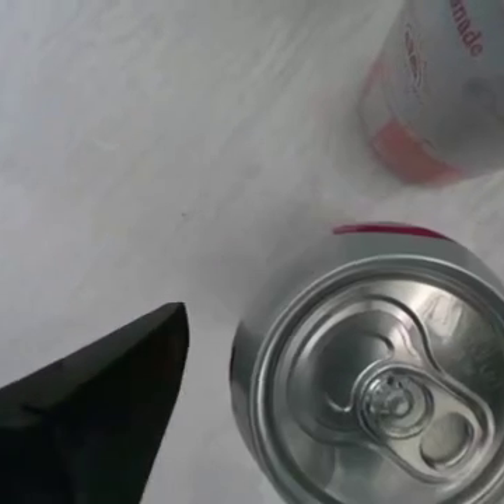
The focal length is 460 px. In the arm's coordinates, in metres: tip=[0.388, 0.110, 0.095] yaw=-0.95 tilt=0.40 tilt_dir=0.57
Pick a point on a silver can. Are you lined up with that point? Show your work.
Silver can: pixel (387, 387)
Where the gripper would land: (352, 330)
Offset right in the image ≈ 0.008 m
Offset up in the image ≈ -0.012 m
Image right, in the arm's axes = (cos(yaw), sin(yaw)) = (cos(-0.95), sin(-0.95)) = (0.582, -0.813)
Image up, in the arm's axes = (-sin(yaw), cos(yaw)) = (0.813, 0.582)
Move = offset right × image right + offset up × image up = 0.008 × (0.582, -0.813) + (-0.012) × (0.813, 0.582) = (-0.005, -0.013) m
New position = tip + move = (0.388, 0.110) + (-0.005, -0.013) = (0.383, 0.097) m
Length of the move = √((-0.005)² + (-0.013)²) = 0.014 m
Lined up (within 0.02 m)? 0.014 < 0.02, so yes
